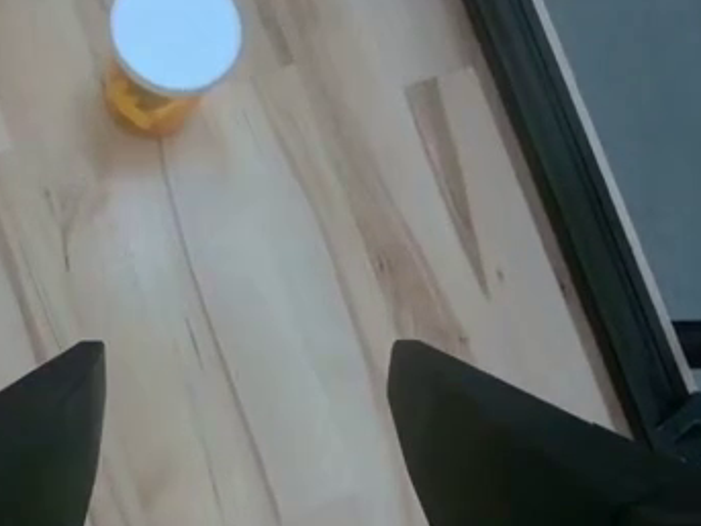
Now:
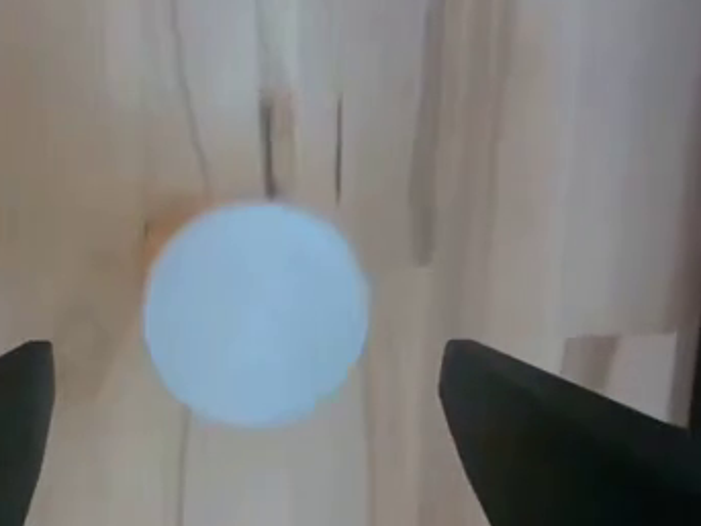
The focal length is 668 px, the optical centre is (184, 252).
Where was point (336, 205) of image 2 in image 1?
hidden
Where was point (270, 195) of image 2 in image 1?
hidden
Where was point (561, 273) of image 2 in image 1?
[379, 46]
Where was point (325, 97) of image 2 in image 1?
out of view
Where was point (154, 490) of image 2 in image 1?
[169, 264]
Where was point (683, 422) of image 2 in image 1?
[507, 122]
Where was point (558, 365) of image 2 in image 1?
[406, 105]
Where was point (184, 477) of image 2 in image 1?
[187, 249]
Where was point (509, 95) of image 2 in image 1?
out of view
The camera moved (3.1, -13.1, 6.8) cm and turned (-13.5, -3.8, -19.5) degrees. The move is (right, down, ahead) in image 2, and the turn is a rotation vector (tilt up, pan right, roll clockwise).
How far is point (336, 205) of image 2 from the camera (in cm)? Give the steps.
Same point in image 1: hidden, so can't triangulate
Depth ~ 19.5 cm
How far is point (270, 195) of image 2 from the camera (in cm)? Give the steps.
Same point in image 1: hidden, so can't triangulate
Depth ~ 19.3 cm
